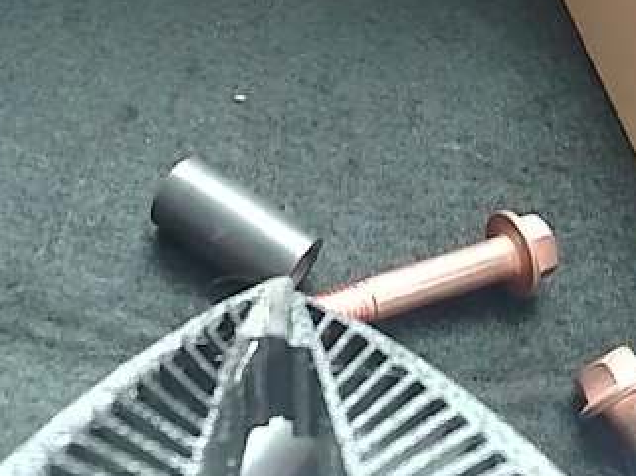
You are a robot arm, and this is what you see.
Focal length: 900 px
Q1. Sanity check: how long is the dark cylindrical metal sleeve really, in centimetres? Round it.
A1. 3

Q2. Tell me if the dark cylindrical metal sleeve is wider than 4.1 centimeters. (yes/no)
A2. No.

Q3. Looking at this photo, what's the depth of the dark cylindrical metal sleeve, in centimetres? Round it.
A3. 18

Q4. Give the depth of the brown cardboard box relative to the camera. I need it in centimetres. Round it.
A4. 25

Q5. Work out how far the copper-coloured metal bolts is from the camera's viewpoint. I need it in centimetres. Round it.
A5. 19

